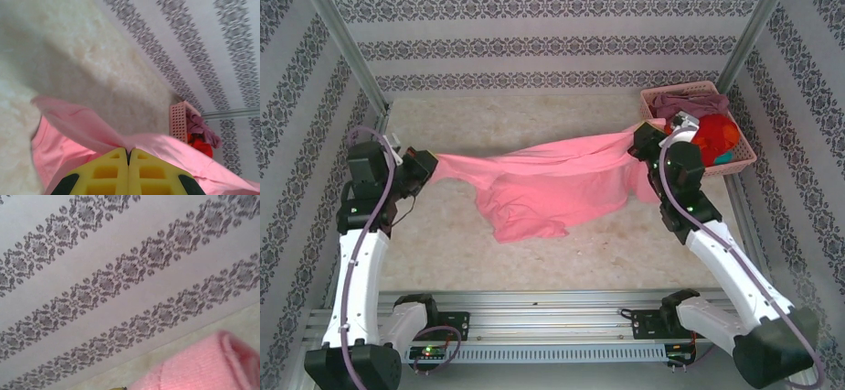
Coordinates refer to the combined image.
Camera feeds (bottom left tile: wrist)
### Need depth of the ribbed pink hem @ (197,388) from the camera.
From the lens, the ribbed pink hem @ (197,388) is about 0.064 meters away.

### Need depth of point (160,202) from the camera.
From the lens, point (160,202) is about 0.470 meters away.

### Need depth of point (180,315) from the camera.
From the lens, point (180,315) is about 0.592 meters away.

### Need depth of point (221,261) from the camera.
From the lens, point (221,261) is about 0.519 meters away.

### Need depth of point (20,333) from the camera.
From the lens, point (20,333) is about 0.653 meters away.

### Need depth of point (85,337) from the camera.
From the lens, point (85,337) is about 0.646 meters away.

